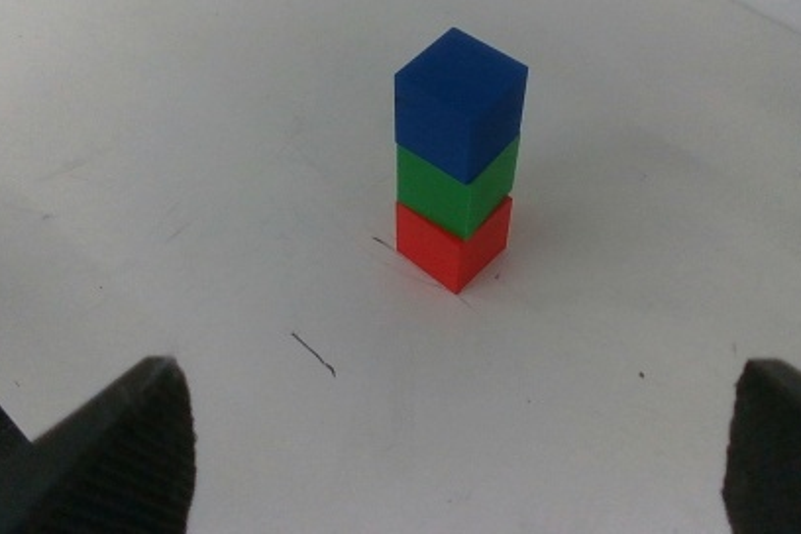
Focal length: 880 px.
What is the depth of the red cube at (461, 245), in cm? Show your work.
Actual span ≈ 6.7 cm
Edges: (397, 249), (505, 243)
Span in the image = √((505 - 397)² + (249 - 243)²) = 108 px
Distance = focal length × actual span / span in the image = 880 × 6.7 / 108 = 54.6 cm
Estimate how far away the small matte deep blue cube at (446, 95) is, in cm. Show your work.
Actual span ≈ 7.1 cm
Edges: (403, 69), (514, 136)
Span in the image = √((514 - 403)² + (136 - 69)²) = 130 px
Distance = focal length × actual span / span in the image = 880 × 7.1 / 130 = 48.1 cm
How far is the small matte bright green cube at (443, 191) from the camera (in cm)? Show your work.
Actual span ≈ 6.5 cm
Edges: (399, 194), (510, 187)
Span in the image = √((510 - 399)² + (194 - 187)²) = 111 px
Distance = focal length × actual span / span in the image = 880 × 6.5 / 111 = 51.5 cm
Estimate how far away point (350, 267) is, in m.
0.555
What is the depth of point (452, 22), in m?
0.713
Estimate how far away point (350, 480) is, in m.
0.466
